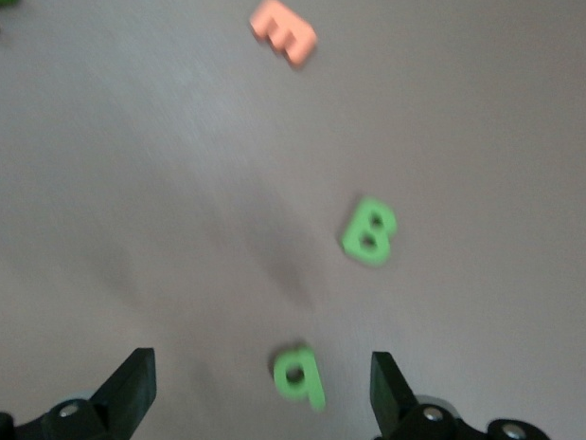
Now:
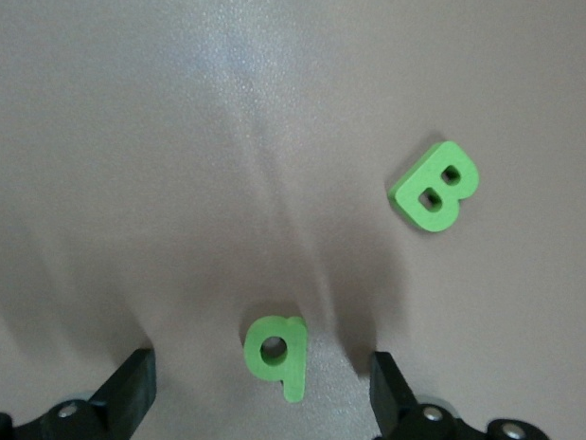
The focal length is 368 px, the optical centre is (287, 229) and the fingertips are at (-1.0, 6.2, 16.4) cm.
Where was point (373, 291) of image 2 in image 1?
[353, 318]
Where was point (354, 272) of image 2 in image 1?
[335, 306]
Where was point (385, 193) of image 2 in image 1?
[336, 242]
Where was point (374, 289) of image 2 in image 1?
[353, 316]
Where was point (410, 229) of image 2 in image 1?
[361, 267]
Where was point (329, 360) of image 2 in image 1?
[338, 373]
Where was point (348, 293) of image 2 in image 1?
[336, 321]
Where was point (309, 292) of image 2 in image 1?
[307, 326]
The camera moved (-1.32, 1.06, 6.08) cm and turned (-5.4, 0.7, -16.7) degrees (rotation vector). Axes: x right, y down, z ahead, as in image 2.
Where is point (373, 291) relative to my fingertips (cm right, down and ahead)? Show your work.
Match in image 1: (353, 318)
Lens distortion: small
With the camera's turn undone = (353, 318) rotated by (5.4, -0.7, 16.7) degrees = (324, 296)
Shift in x = 324 − 373 = -49 px
Pixels from centre = 324 − 287 = 37 px
Depth = (focal length × move right − pixels from centre × move ahead) / shift = (368 × (-1.32) − 37 × 6.08) / (-49) = (-485.76 − 224.96) / (-49) = -710.72 / (-49) = 14.5 cm
Right of the camera = (x − centre x) × depth / focal length = (373 − 287) × 14.5 / 368 = 3.4 cm
Down from the camera = (y − centre y) × depth / focal length = (291 − 229) × 14.5 / 368 = 2.4 cm
Offset = (right, down, depth) − fingertips = (3.4, 2.4, 14.5) − (-1.0, 6.2, 16.4) = (4.4, -3.8, -1.9) cm
Would closing now pinch that exact spot? no
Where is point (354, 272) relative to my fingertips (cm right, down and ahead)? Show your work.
Match in image 1: (335, 306)
Lens distortion: small
With the camera's turn undone = (335, 306) rotated by (5.4, -0.7, 16.7) degrees = (311, 280)
Shift in x = 311 − 354 = -43 px
Pixels from centre = 311 − 287 = 24 px
Depth = (focal length × move right − pixels from centre × move ahead) / shift = (368 × (-1.32) − 24 × 6.08) / (-43) = (-485.76 − 145.92) / (-43) = -631.68 / (-43) = 14.7 cm
Right of the camera = (x − centre x) × depth / focal length = (354 − 287) × 14.7 / 368 = 2.7 cm
Down from the camera = (y − centre y) × depth / focal length = (272 − 229) × 14.7 / 368 = 1.7 cm
Offset = (right, down, depth) − fingertips = (2.7, 1.7, 14.7) − (-1.0, 6.2, 16.4) = (3.7, -4.5, -1.7) cm
Would closing now pinch that exact spot? no
